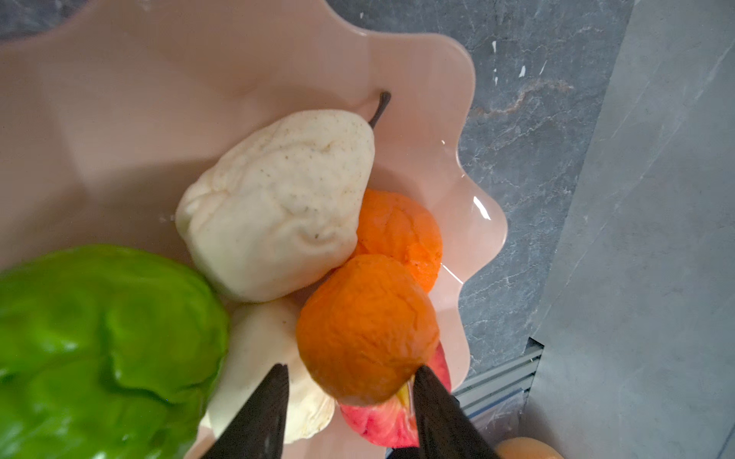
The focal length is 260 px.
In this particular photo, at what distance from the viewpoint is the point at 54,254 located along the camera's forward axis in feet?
0.233

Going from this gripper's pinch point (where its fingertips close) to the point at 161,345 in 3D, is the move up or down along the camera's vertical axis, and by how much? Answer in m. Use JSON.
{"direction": "up", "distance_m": 0.020}

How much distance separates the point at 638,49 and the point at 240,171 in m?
0.508

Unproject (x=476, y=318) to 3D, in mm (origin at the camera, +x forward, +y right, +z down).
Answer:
(304, 149, 98)

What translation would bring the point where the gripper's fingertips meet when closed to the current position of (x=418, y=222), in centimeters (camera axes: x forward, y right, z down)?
(3.8, 3.5, -5.4)

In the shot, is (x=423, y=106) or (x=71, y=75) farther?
(x=423, y=106)

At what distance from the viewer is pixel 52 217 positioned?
85mm

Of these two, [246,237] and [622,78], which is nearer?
[246,237]

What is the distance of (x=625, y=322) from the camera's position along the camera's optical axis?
353 mm

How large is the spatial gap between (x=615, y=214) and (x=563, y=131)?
16.4 centimetres

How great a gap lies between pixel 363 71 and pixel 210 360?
12.2cm

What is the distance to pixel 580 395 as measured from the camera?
0.391m

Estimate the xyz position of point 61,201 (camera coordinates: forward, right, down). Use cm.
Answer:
(8.5, -9.7, -0.9)

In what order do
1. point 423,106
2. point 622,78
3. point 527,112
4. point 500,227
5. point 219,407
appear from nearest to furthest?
point 219,407 → point 423,106 → point 500,227 → point 527,112 → point 622,78

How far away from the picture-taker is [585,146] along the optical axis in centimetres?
33.5

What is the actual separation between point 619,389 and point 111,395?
21.64 inches

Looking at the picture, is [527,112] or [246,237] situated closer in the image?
[246,237]

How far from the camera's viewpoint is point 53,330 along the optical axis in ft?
0.191

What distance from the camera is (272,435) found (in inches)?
3.23

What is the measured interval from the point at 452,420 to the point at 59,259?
114mm

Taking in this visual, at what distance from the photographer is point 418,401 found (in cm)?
8.8

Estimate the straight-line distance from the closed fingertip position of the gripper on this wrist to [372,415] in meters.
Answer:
0.044

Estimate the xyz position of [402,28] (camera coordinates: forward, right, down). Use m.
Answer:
(0.169, 0.034, -0.125)

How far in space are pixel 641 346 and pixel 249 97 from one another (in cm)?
52.5

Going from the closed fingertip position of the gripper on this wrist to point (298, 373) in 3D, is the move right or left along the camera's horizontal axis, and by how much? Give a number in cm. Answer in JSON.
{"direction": "left", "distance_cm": 2.1}

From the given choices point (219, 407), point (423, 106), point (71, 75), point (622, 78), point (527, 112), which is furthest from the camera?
point (622, 78)

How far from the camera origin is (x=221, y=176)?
0.094 m
